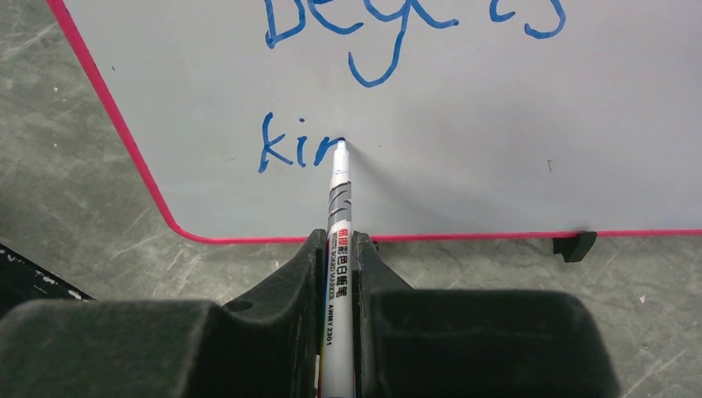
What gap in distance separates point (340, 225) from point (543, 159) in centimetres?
13.7

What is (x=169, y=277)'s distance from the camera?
270 mm

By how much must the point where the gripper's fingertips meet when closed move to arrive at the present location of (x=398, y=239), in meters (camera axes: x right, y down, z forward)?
(0.035, 0.011, 0.106)

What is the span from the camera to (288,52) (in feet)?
0.513

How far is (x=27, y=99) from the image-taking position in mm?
278

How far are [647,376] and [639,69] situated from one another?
9.91 inches

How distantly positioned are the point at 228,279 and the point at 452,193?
177 millimetres

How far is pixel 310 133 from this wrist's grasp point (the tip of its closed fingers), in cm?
6.7

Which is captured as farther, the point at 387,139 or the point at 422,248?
the point at 422,248

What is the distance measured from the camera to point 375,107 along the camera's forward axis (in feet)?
0.585

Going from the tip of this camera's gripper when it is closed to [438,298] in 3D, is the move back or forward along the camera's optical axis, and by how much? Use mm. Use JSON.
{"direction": "back", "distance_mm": 115}

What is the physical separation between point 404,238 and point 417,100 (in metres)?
0.109

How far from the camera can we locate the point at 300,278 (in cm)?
9.6

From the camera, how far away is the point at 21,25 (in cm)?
28.4

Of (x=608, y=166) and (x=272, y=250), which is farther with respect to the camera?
(x=272, y=250)

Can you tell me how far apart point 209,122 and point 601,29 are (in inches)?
7.31

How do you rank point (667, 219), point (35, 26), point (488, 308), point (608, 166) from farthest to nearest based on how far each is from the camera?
1. point (35, 26)
2. point (667, 219)
3. point (608, 166)
4. point (488, 308)

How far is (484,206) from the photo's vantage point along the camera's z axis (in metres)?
0.235

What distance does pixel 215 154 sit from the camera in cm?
19.4

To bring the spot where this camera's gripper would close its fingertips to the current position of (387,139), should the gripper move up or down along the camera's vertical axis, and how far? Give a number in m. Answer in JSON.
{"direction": "up", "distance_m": 0.049}

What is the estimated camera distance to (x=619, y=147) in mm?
204

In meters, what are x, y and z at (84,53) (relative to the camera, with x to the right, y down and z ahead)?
(-0.117, -0.061, 0.152)

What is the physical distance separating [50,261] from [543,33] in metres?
0.351

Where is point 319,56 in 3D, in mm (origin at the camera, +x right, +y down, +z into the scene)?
(-17, -62, 158)

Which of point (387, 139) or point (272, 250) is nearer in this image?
point (387, 139)

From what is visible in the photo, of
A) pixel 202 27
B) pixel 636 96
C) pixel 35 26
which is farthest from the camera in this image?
pixel 35 26

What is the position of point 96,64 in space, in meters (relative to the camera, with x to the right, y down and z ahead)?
(-0.114, -0.058, 0.155)
